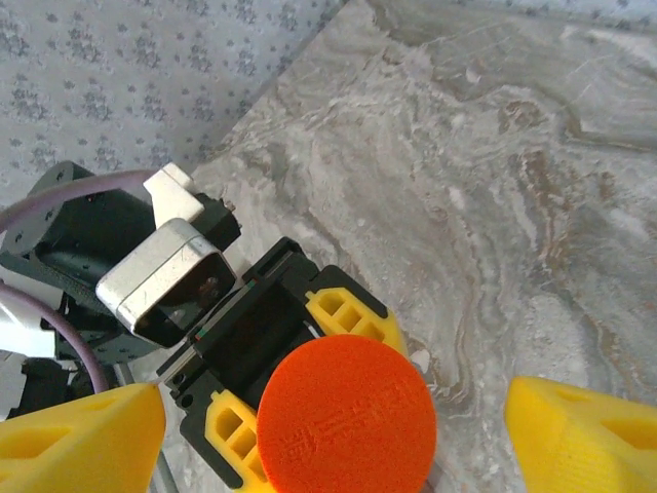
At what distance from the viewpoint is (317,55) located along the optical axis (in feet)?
2.27

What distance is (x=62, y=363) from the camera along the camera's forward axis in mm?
488

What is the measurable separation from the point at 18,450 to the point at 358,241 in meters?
0.42

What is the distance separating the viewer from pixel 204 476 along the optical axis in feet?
1.43

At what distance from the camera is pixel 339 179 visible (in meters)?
0.54

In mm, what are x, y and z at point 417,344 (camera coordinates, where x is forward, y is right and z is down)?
(391, 85, 95)

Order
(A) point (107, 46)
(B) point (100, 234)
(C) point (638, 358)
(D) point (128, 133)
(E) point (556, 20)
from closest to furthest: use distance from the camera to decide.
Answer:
1. (B) point (100, 234)
2. (C) point (638, 358)
3. (E) point (556, 20)
4. (A) point (107, 46)
5. (D) point (128, 133)

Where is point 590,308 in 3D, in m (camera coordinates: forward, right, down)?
(0.335, 0.220, 0.052)

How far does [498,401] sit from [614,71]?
1.194 feet

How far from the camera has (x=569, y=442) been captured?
7.0 centimetres

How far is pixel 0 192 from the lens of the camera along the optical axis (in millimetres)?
608

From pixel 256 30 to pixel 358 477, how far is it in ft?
2.54

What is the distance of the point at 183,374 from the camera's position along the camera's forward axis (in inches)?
7.52

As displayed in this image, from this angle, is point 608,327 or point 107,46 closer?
point 608,327

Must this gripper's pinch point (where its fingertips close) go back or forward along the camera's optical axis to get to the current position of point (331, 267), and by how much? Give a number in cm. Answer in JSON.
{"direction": "forward", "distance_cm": 10.6}

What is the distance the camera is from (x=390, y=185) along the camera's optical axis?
0.49 meters

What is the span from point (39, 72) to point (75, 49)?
0.193 ft

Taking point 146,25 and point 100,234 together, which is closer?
point 100,234

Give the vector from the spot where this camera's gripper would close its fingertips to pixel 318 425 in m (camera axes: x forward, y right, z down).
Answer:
(0.009, -0.004, 0.010)

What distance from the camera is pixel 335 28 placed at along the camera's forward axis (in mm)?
705

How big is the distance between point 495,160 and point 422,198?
0.09 m

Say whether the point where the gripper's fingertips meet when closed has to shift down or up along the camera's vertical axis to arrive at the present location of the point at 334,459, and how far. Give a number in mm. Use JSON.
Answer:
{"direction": "down", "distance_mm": 18}

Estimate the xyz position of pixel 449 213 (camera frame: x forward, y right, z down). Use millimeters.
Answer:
(438, 130, -37)

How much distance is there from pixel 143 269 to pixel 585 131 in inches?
17.26

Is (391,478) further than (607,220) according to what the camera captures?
No

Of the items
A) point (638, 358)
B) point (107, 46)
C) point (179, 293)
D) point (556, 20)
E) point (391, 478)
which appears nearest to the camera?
point (391, 478)

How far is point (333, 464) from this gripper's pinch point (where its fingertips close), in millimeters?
19
